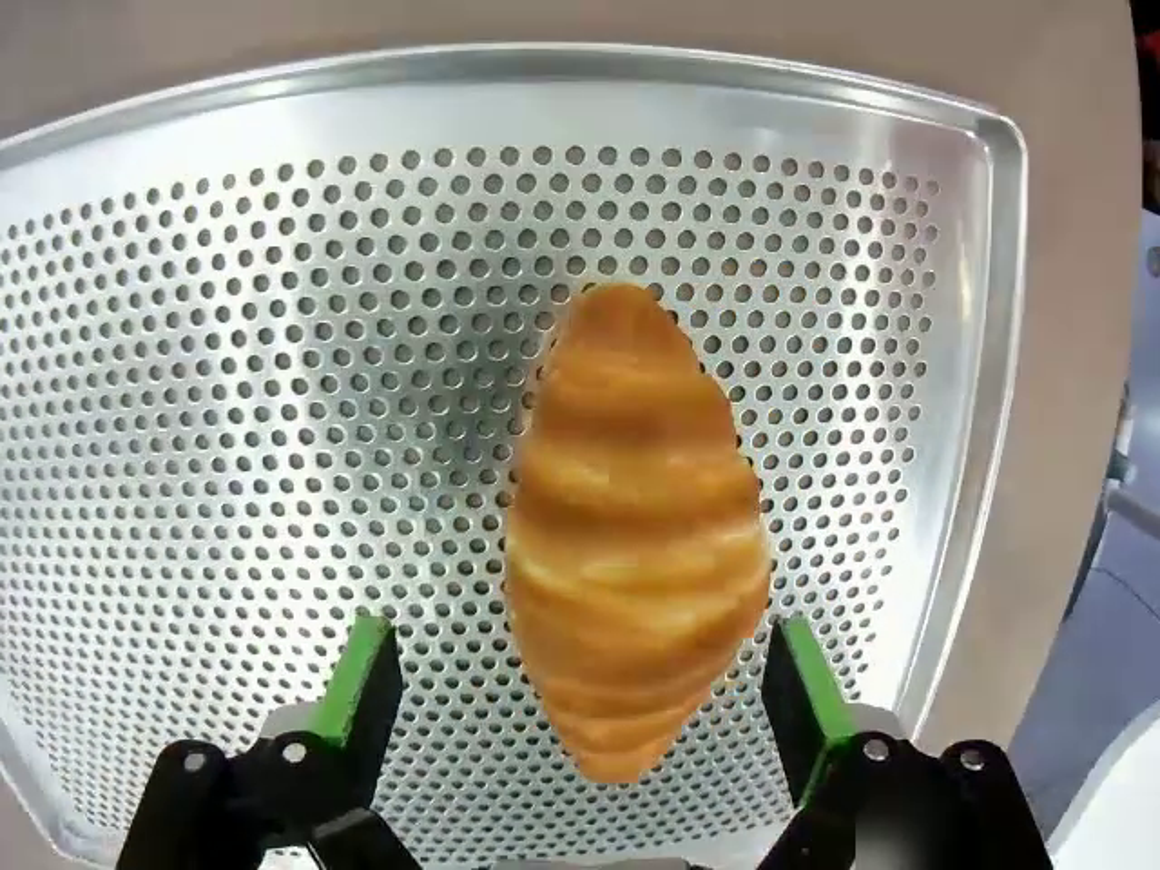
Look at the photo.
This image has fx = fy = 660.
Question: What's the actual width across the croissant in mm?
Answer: 62 mm.

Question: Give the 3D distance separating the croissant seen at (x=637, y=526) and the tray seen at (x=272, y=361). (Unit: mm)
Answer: 103 mm.

